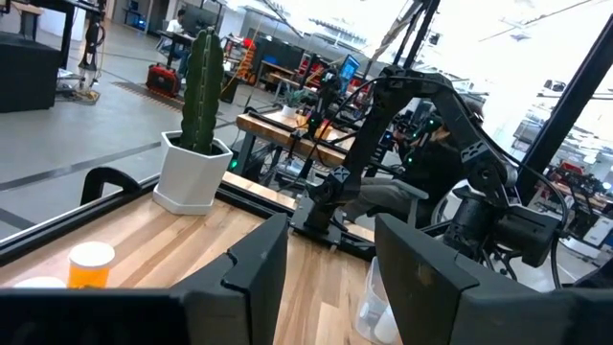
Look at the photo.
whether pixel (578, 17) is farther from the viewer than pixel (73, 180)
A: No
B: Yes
B
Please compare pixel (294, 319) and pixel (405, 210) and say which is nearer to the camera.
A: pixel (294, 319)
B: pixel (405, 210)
A
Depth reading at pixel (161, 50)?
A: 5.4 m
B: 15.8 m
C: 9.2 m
A
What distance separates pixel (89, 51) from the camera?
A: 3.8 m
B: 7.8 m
A
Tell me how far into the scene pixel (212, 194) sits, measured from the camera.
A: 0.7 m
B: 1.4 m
A
